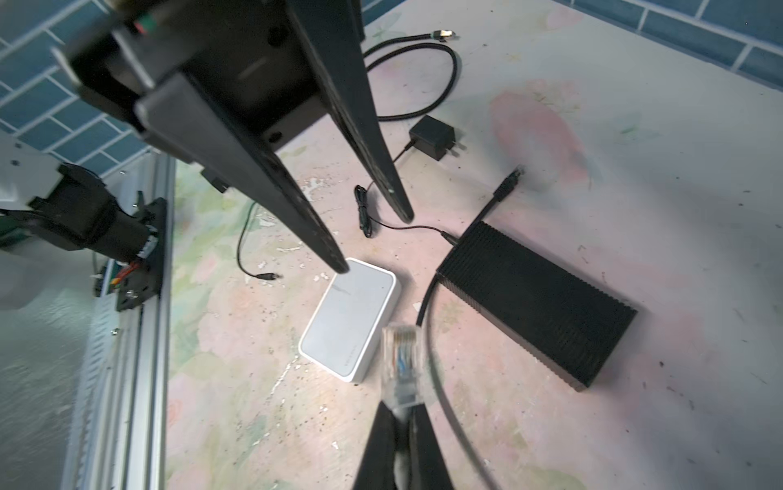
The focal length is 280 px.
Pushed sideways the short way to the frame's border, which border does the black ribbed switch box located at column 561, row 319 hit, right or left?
right
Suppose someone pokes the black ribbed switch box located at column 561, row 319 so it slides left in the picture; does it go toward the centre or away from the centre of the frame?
toward the centre
